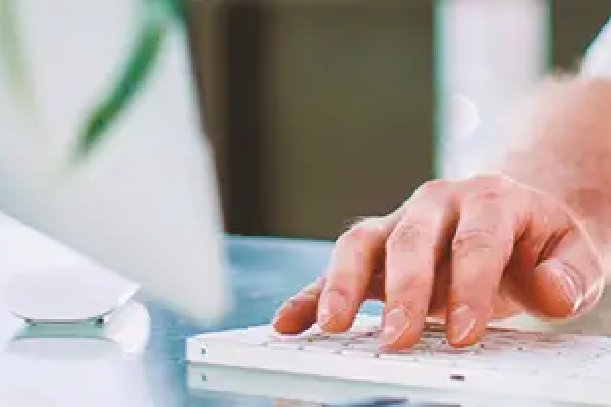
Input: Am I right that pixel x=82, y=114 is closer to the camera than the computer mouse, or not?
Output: No
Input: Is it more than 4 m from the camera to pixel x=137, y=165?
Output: No
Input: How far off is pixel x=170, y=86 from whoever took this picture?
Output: 2.14 m
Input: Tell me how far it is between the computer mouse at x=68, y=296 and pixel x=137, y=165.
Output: 0.29 m
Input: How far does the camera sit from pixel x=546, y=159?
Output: 2.04 m
